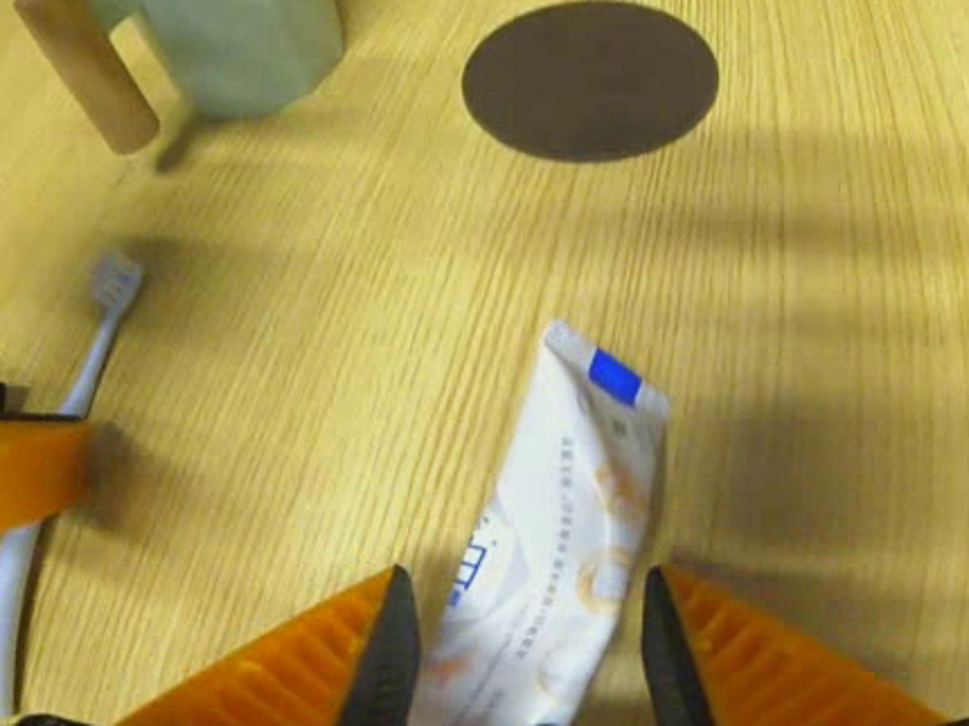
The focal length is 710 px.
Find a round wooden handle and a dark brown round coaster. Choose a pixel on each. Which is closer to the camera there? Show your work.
Round wooden handle: pixel (89, 66), depth ≈ 20.7 cm
Dark brown round coaster: pixel (591, 82), depth ≈ 26.0 cm
Compare the depths: 20.7 < 26.0
Answer: round wooden handle
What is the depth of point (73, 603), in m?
0.174
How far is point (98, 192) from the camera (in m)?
0.271
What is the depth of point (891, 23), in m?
0.262
